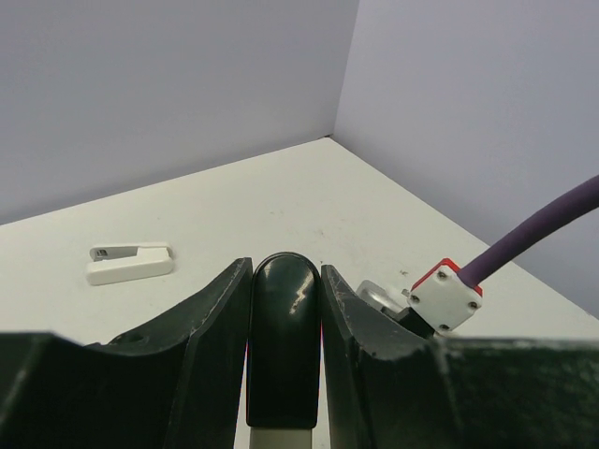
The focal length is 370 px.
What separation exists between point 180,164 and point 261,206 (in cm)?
17.3

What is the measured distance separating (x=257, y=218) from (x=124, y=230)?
20.2 cm

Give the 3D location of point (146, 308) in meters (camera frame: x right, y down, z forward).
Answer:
(-0.186, 0.098, 0.451)

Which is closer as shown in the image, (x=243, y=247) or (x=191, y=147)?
(x=243, y=247)

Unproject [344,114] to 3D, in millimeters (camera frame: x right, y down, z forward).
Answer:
(107, -259, 836)

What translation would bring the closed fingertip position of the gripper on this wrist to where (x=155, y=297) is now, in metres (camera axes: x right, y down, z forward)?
(-0.174, 0.071, 0.315)

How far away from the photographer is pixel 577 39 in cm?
47.8

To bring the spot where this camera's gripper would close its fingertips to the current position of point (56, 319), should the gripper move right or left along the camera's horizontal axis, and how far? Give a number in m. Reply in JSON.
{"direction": "left", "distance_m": 0.276}

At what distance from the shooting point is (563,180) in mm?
541

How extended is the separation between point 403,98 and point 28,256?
670 mm

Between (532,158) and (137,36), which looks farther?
(532,158)

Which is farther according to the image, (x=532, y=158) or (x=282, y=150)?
(x=282, y=150)

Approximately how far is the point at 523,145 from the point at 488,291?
0.235 metres

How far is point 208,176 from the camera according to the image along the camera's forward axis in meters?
0.679

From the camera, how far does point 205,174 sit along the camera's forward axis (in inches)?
26.81

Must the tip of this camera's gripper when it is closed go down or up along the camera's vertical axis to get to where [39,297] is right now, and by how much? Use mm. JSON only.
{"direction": "down", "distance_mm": 67}

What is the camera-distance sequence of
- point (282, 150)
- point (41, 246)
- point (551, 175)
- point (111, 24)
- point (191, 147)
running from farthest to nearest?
point (282, 150) > point (191, 147) > point (551, 175) > point (41, 246) > point (111, 24)

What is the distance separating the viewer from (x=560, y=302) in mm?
544

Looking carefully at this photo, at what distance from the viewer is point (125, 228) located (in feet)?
1.801

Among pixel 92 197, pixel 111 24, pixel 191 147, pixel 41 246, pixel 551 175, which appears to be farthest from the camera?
pixel 191 147

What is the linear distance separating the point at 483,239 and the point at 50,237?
708mm

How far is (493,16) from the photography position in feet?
1.779

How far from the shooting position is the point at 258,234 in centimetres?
57.6

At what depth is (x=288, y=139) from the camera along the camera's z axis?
31.54 inches

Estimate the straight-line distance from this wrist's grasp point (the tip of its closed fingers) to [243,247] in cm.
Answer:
40.8

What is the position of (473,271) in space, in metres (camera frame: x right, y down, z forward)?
(0.059, 0.015, 0.123)

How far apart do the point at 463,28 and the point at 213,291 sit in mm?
648
